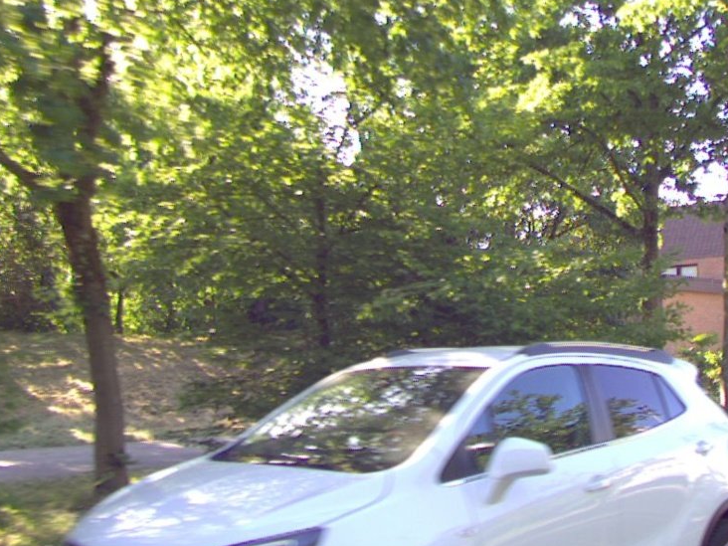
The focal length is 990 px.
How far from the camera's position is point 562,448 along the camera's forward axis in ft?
15.0

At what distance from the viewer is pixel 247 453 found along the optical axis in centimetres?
478

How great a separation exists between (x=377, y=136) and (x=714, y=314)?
3316cm

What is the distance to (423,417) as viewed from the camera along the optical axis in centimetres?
430

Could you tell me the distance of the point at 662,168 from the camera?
57.2 ft

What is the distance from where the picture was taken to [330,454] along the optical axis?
14.1 ft

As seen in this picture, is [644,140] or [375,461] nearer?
[375,461]

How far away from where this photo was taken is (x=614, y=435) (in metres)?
4.75

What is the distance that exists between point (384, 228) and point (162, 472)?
6677mm

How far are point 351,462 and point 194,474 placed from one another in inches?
28.2

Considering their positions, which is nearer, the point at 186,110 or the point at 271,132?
the point at 186,110

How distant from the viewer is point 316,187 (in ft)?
38.2

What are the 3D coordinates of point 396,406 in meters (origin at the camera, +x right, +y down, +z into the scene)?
(0.15, 0.59, 4.51)

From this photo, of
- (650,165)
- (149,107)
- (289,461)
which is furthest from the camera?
(650,165)

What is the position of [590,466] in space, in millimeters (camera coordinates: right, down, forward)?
(1058, 871, 4534)

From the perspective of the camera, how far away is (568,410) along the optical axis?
4716 mm

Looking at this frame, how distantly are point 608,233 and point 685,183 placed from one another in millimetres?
11478

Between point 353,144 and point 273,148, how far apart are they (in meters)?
1.16

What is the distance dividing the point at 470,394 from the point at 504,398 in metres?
0.17

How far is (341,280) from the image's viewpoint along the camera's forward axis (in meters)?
12.9

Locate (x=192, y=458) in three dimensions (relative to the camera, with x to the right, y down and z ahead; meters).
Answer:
(-0.84, 0.88, 4.81)

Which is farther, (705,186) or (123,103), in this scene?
(705,186)

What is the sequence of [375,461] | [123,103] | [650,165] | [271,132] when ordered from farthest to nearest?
[650,165] > [271,132] > [123,103] > [375,461]
